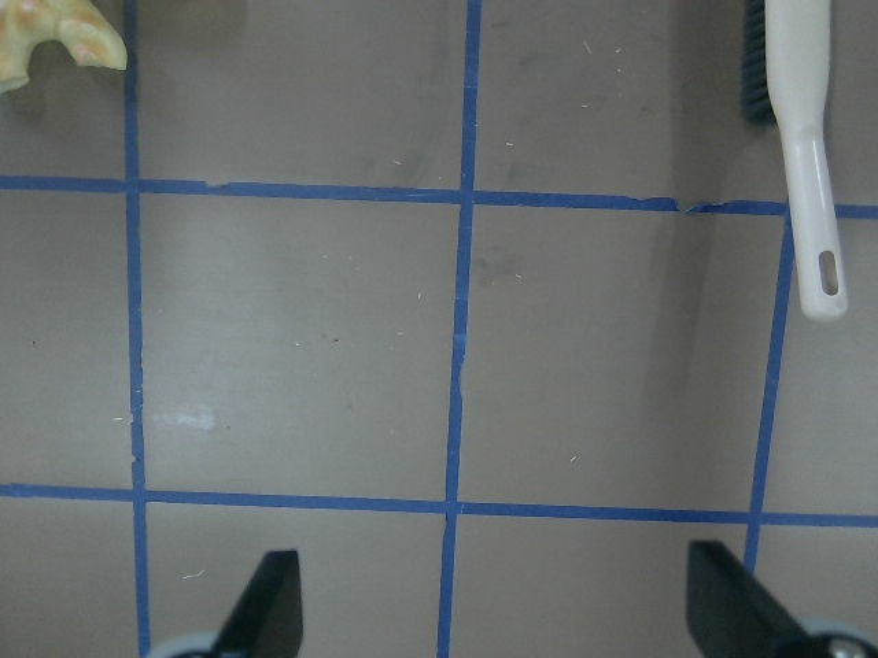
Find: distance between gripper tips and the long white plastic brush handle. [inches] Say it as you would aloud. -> Sixteen inches.
